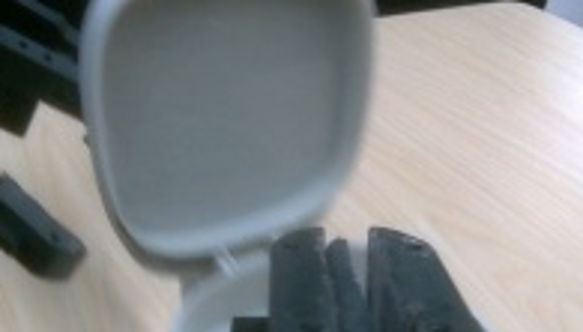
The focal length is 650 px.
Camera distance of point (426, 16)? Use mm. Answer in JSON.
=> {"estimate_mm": 631}
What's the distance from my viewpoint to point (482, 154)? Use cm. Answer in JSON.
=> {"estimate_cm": 43.1}
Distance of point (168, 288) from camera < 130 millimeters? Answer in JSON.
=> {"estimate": false}
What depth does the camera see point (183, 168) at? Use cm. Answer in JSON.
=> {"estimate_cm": 18.5}
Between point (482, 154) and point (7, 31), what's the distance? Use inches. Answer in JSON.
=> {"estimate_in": 11.7}
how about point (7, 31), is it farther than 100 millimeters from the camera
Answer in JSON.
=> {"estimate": true}
